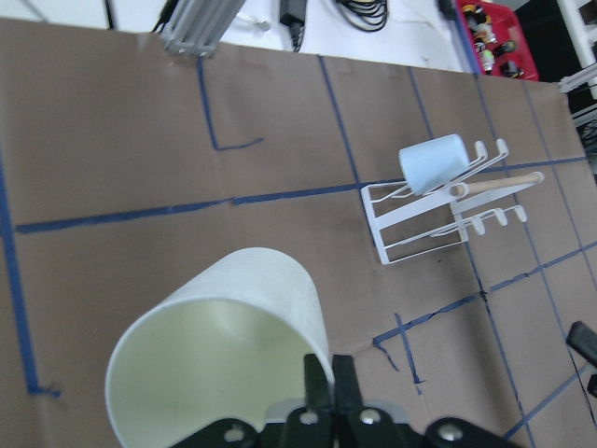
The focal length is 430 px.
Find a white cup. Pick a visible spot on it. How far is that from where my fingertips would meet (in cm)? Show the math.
Where the fingertips would meet: at (334, 381), depth ≈ 16.0 cm
White cup: at (432, 162), depth ≈ 62.5 cm
Ahead = object depth - fingertip depth = 62.5 - 16.0 = 46.5 cm
Right of the fingertips ≈ 17.7 cm
Down from the fingertips ≈ -14.8 cm
Distance = √(ahead² + right² + down²) = √(46.5² + 17.7² + (-14.8)²) = 51.9 cm
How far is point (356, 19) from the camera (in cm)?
95.1
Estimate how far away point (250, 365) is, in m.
0.20
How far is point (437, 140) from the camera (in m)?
0.64
